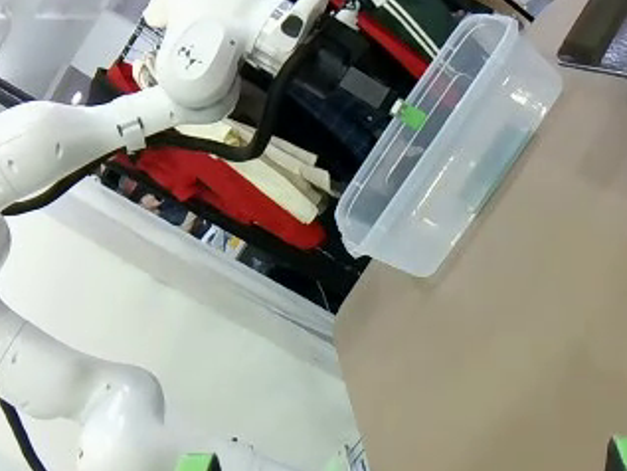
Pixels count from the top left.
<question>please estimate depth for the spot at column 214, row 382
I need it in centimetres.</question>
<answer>205.5 cm.</answer>
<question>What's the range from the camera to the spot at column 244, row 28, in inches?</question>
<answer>31.5 in.</answer>
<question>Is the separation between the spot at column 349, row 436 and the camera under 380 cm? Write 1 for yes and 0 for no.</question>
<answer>1</answer>
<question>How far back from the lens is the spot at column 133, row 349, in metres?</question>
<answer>2.017 m.</answer>
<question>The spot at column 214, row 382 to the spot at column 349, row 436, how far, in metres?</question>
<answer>0.451 m.</answer>
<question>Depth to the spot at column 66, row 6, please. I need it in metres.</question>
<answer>5.085 m.</answer>
